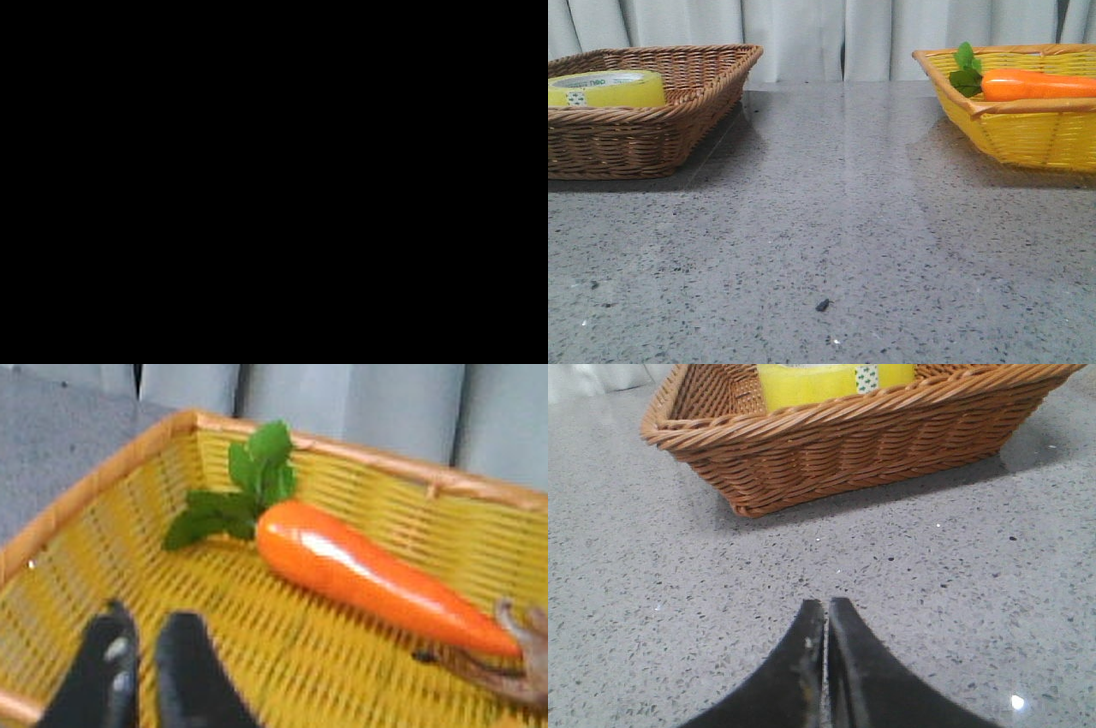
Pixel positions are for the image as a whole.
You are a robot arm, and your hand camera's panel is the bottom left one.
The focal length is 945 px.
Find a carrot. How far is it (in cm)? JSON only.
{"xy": [363, 577], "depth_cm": 46.9}
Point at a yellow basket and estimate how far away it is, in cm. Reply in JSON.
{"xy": [223, 595], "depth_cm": 49.8}
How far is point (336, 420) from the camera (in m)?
0.710
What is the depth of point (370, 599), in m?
0.467
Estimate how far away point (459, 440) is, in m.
0.704
